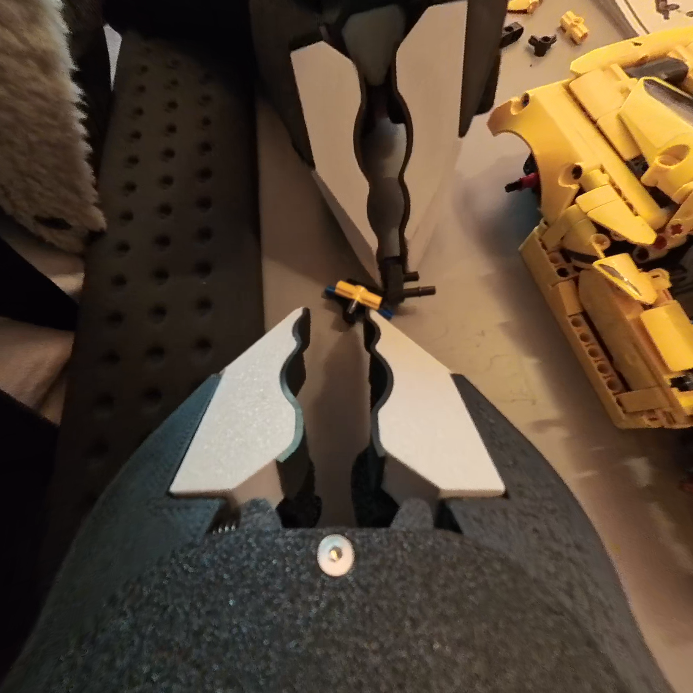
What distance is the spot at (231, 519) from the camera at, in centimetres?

6 cm

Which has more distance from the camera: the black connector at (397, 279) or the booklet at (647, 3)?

the booklet

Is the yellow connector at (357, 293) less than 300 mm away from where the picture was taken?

yes

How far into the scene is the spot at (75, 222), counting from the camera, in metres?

0.16 m

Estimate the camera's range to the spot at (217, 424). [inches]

3 in

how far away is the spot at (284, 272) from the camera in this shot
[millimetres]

180 mm

